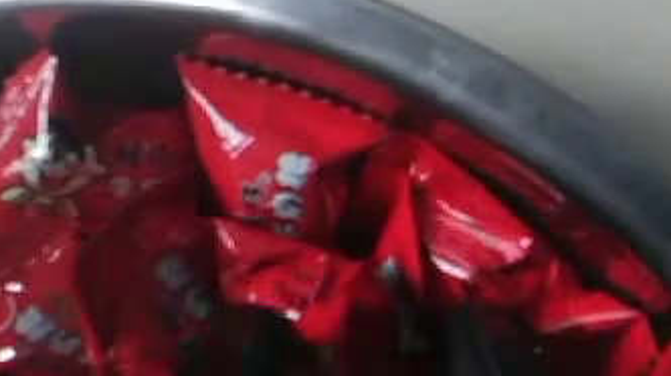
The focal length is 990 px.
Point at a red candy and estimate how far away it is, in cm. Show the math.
Location: (275, 146)
Opposite edges: (239, 216), (285, 86)
Size in pixels = sqrt((285 - 239)^2 + (216 - 86)^2) = 138 px
True size: about 1.8 cm
Distance from the camera = focal length * true size / size in pixels = 990 * 1.8 / 138 = 12.9 cm
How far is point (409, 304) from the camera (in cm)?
12.3
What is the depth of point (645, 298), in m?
0.11
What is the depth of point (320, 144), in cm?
12.9
